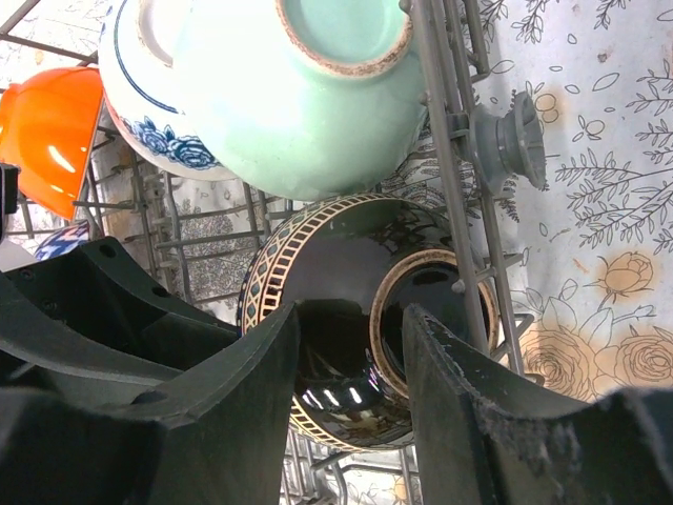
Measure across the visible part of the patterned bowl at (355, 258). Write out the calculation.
Actual span: about 9.6 cm
Edges: (293, 423), (411, 203)
Span in the image = sqrt((411 - 293)^2 + (423 - 203)^2) = 250 px
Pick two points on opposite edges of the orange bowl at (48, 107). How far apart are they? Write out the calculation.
Actual span: about 9.1 cm
Edges: (28, 197), (57, 69)
Span in the image = sqrt((57 - 28)^2 + (197 - 69)^2) = 131 px
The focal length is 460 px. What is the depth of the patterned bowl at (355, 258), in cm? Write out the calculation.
Depth = focal length * actual span / span in the image = 460 * 9.6 / 250 = 17.7 cm
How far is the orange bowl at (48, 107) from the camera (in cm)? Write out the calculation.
Depth = focal length * actual span / span in the image = 460 * 9.1 / 131 = 32.0 cm
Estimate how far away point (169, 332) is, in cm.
19.7
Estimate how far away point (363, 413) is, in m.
0.17
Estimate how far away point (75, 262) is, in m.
0.20
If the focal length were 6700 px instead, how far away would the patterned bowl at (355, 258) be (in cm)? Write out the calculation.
Depth = focal length * actual span / span in the image = 6700 * 9.6 / 250 = 257.3 cm
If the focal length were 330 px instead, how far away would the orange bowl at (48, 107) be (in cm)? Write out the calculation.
Depth = focal length * actual span / span in the image = 330 * 9.1 / 131 = 22.9 cm
